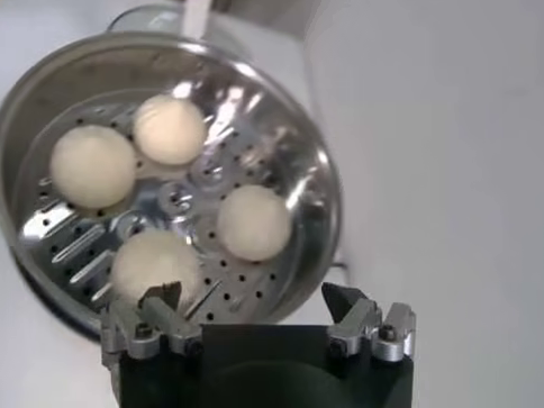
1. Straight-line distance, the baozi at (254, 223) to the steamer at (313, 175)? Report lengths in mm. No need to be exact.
approx 80mm
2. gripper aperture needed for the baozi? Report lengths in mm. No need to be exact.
Around 73mm, I'd say.
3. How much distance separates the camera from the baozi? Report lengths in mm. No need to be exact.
The camera is 353mm from the baozi.
